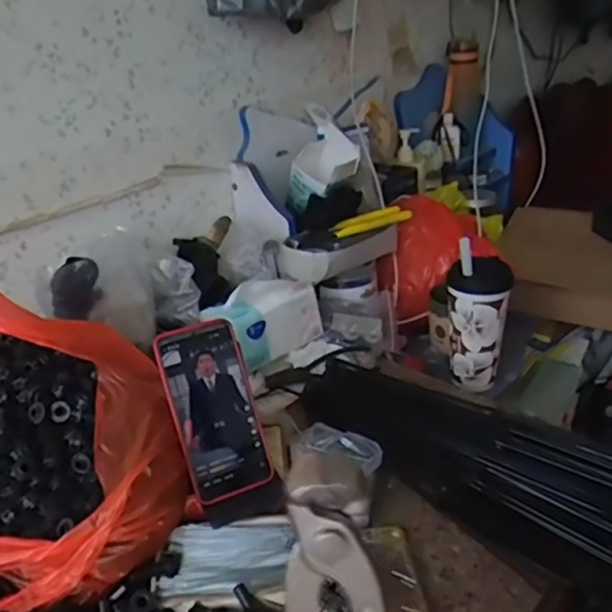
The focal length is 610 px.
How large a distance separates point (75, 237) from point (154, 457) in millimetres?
423

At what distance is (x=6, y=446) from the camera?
21.03 inches

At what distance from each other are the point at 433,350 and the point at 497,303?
186 millimetres

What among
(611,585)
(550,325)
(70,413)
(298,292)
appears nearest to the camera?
(611,585)

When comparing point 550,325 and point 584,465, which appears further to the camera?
point 550,325

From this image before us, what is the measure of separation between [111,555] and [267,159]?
68.9cm

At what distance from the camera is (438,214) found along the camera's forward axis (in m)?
1.015

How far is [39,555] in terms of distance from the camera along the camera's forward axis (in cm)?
48.4

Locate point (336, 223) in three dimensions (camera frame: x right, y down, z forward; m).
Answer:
(0.048, -0.131, 0.970)

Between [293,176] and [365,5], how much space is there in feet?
1.218

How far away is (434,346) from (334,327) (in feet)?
0.612

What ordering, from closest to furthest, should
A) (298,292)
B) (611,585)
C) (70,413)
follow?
(611,585) < (70,413) < (298,292)

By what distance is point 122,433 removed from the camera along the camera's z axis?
54.1 centimetres

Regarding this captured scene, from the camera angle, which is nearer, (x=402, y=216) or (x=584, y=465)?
(x=584, y=465)

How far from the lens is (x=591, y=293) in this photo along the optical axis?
0.978m

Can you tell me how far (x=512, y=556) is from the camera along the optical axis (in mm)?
551

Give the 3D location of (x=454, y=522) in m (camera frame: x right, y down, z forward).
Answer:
(0.145, 0.211, 0.597)

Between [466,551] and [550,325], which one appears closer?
[466,551]

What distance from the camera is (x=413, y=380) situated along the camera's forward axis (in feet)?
2.682

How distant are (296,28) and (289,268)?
39.7 centimetres

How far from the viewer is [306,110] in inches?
40.66

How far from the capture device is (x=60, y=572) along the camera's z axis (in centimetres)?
49.0

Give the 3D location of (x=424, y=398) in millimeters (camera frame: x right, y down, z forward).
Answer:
(144, 111, 740)
